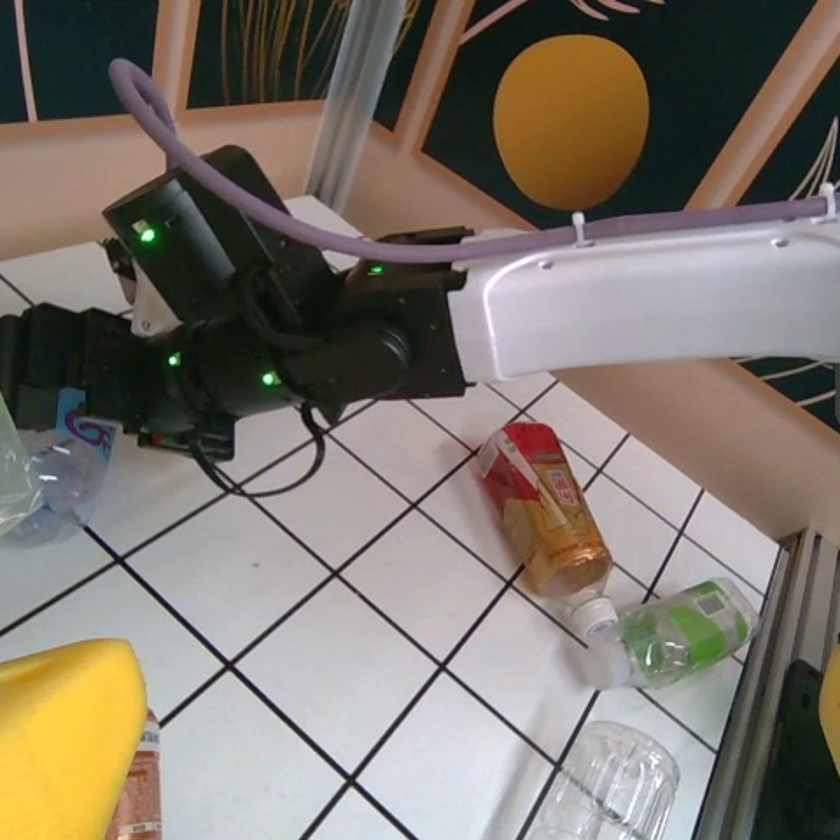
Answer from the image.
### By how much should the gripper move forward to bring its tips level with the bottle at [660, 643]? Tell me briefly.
That'd be 12.2 in.

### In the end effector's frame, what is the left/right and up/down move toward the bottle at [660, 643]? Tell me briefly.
Move 5.2 in right and 11.5 in down.

